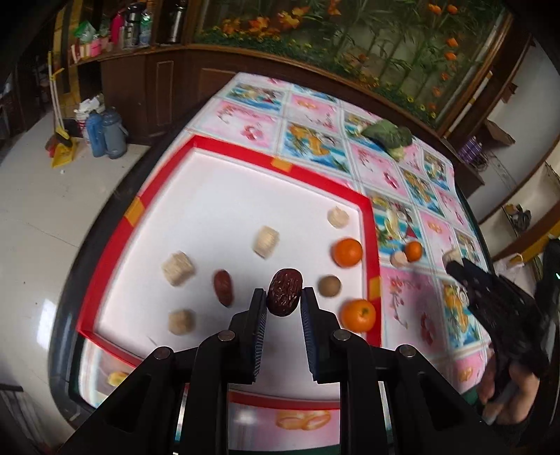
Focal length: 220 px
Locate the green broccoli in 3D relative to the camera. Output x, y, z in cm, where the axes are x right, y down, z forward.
(25.7, -25.6, 44.3)

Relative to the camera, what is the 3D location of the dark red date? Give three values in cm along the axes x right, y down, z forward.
(0.1, 2.9, 11.4)

